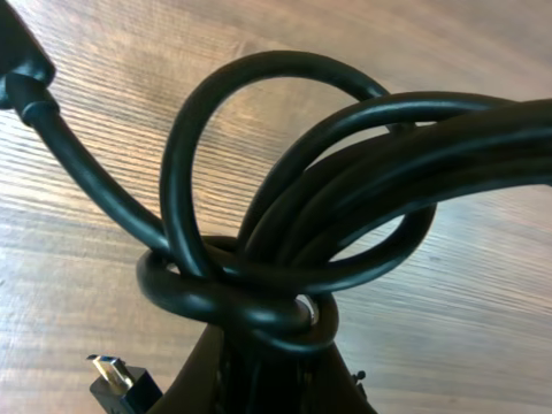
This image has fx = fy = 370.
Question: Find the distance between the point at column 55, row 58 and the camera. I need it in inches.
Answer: 5.9 inches.

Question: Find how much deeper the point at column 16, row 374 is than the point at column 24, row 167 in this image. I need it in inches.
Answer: 1.0 inches.

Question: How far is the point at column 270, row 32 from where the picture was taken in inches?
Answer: 6.8 inches.

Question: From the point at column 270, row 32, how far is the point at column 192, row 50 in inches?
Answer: 1.5 inches.

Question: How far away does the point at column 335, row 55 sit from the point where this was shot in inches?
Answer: 7.3 inches.

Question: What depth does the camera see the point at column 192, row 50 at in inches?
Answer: 6.5 inches.

